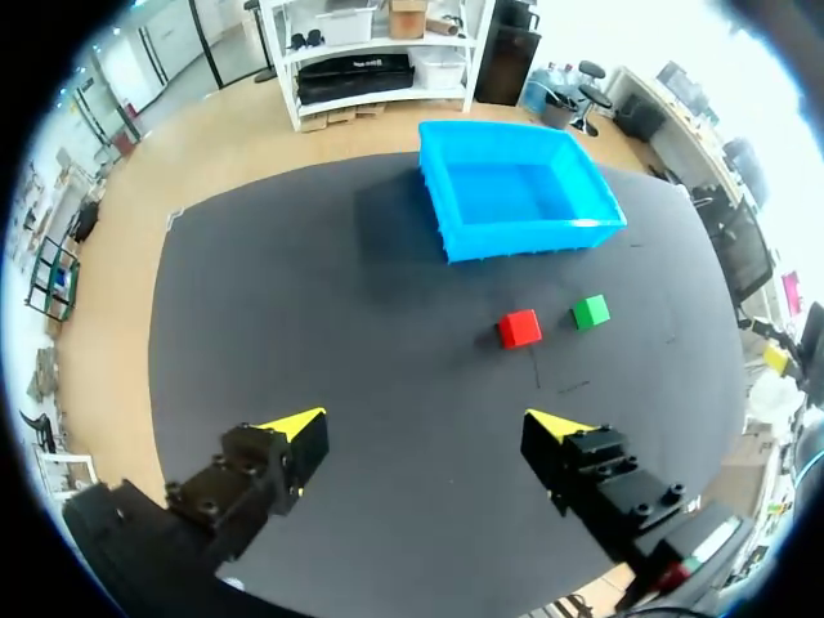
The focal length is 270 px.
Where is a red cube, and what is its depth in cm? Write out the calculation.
Position in the image: (519, 327)
Edge pixels: (515, 312), (523, 346)
Apparent size = √((523 − 515)² + (346 − 312)²) = 35 px
Real size ≈ 3.3 cm
Depth = focal length × real size ÷ apparent size = 270 × 3.3 ÷ 35 = 25.5 cm
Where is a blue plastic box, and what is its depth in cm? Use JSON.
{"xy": [513, 187], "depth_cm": 32.4}
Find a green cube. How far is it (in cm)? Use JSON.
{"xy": [590, 312], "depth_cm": 25.5}
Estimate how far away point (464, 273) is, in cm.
28.6
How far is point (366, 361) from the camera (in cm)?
25.4
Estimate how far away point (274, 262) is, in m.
0.276
